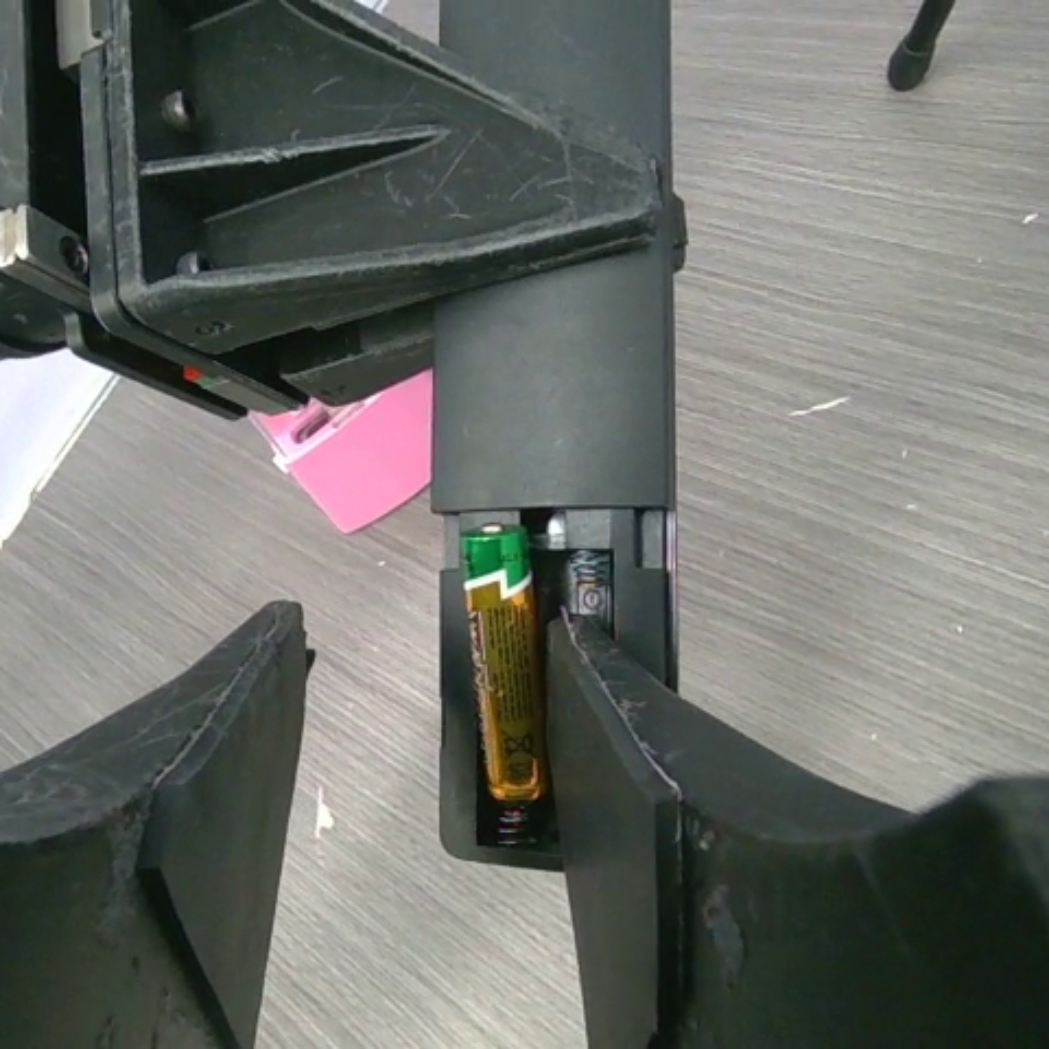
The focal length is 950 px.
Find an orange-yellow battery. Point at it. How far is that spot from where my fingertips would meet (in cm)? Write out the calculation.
Where the fingertips would meet: at (422, 634), depth ≈ 14.9 cm
Orange-yellow battery: at (508, 689), depth ≈ 14.0 cm
Ahead = object depth − fingertip depth = 14.0 − 14.9 = -0.9 cm
Right of the fingertips ≈ 1.3 cm
Down from the fingertips ≈ 0.7 cm
Straight-line distance = √(ahead² + right² + down²) = √((-0.9)² + 1.3² + 0.7²) = 1.7 cm
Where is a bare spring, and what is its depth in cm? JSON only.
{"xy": [586, 586], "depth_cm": 13.9}
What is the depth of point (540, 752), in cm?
14.1
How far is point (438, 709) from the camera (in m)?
0.439
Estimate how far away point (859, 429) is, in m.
0.408
